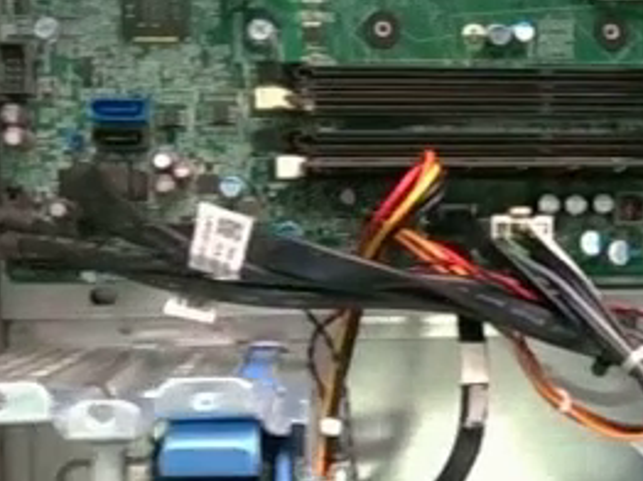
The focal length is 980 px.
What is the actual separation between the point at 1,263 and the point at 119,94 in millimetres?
66

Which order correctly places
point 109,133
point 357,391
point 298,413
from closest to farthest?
point 298,413 < point 109,133 < point 357,391

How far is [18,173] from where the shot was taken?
0.309 metres

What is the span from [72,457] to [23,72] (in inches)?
4.90

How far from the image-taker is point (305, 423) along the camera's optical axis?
18.6 cm

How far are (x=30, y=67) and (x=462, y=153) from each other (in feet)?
0.439

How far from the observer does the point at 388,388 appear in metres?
0.328

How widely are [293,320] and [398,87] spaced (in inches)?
3.23

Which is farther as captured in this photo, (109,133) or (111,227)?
(109,133)

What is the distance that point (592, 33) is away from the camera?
31.3 cm

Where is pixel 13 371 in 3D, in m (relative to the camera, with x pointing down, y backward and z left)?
(0.034, -0.254, 0.079)

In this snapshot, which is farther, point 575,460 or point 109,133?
point 575,460

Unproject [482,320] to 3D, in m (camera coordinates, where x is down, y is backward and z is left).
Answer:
(0.021, -0.258, -0.043)

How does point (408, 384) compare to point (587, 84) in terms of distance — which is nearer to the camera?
point (587, 84)

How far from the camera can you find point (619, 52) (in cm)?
31.4

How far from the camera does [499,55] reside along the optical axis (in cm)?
31.3

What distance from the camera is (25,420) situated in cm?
16.9

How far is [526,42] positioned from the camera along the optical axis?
31.3 cm

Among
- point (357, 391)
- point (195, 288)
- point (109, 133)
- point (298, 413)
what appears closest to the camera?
point (298, 413)

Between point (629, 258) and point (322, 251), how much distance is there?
0.414 ft

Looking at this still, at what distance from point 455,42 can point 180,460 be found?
0.622 ft

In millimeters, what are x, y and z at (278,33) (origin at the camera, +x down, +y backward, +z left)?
(-65, -311, 13)

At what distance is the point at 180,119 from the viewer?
30.9cm
